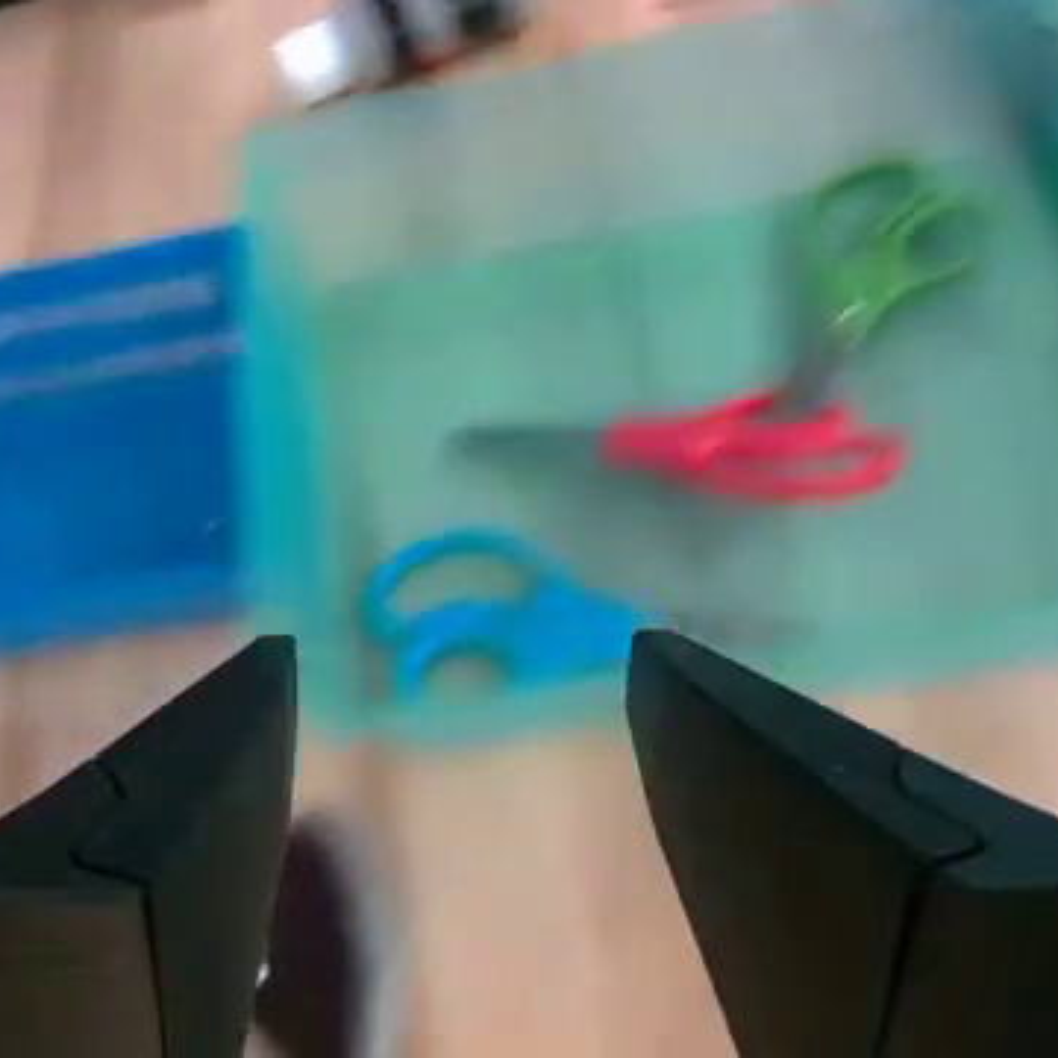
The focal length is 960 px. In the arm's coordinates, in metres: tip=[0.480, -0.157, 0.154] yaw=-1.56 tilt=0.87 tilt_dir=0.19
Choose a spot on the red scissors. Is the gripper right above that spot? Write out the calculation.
Red scissors: at (780, 445)
Where the gripper would land: (562, 879)
Offset right in the image ~ 0.068 m
Offset up in the image ~ 0.105 m
Image right, in the arm's axes = (cos(yaw), sin(yaw)) = (cos(-1.56), sin(-1.56)) = (0.011, -1.000)
Image up, in the arm's axes = (-sin(yaw), cos(yaw)) = (1.000, 0.011)
Move = offset right * image right + offset up * image up = 0.068 * (0.011, -1.000) + 0.105 * (1.000, 0.011) = (0.106, -0.067) m
Target = tip + move = (0.480, -0.157) + (0.106, -0.067) = (0.586, -0.224) m
Distance to move = sqrt(0.106**2 + (-0.067)**2) = 0.125 m
Lined up (within 0.02 m)? 0.125 >= 0.02, so no
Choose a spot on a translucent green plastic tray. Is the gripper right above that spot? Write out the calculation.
Translucent green plastic tray: at (509, 224)
Where the gripper would land: (562, 879)
Offset right in the image ~ -0.001 m
Offset up in the image ~ 0.214 m
Image right, in the arm's axes = (cos(yaw), sin(yaw)) = (cos(-1.56), sin(-1.56)) = (0.011, -1.000)
Image up, in the arm's axes = (-sin(yaw), cos(yaw)) = (1.000, 0.011)
Move = offset right * image right + offset up * image up = -0.001 * (0.011, -1.000) + 0.214 * (1.000, 0.011) = (0.214, 0.003) m
Target = tip + move = (0.480, -0.157) + (0.214, 0.003) = (0.694, -0.154) m
Distance to move = sqrt(0.214**2 + 0.003**2) = 0.214 m
Lined up (within 0.02 m)? 0.214 >= 0.02, so no
